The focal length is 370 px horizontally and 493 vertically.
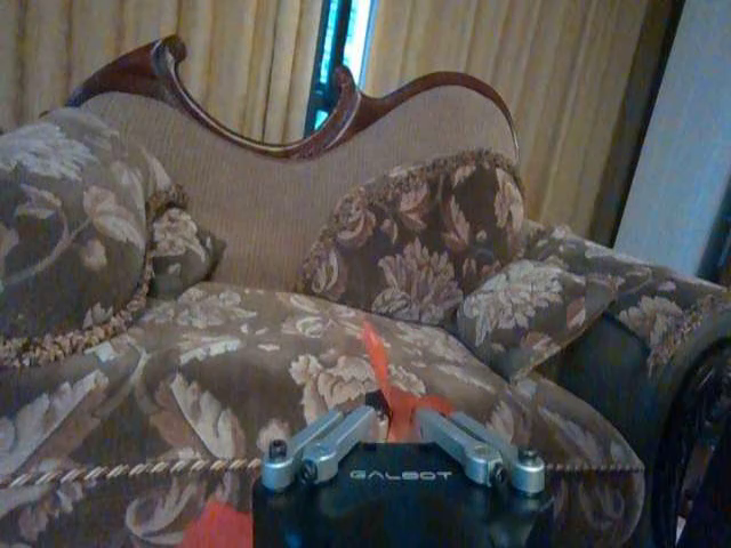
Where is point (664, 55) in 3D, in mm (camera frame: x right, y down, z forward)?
(1929, -1101, 2434)

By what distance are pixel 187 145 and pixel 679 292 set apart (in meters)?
1.462

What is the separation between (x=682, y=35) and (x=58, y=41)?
304.2 cm

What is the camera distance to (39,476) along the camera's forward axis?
1.460 feet

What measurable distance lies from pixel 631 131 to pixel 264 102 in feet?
8.098

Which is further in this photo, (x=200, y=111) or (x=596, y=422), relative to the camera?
(x=200, y=111)

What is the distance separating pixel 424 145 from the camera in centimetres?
146.2

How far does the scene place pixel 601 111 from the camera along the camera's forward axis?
2.498m

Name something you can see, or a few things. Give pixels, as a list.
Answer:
- bag [378, 370]

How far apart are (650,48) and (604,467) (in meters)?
2.576

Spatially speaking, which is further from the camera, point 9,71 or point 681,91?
point 681,91

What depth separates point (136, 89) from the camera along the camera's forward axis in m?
1.212

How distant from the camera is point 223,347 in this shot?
2.225ft

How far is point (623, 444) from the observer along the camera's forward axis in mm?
818

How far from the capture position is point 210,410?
0.535 metres

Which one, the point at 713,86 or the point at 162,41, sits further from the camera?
the point at 713,86

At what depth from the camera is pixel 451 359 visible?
977 mm

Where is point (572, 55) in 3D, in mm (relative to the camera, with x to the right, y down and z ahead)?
(1267, -1051, 2322)
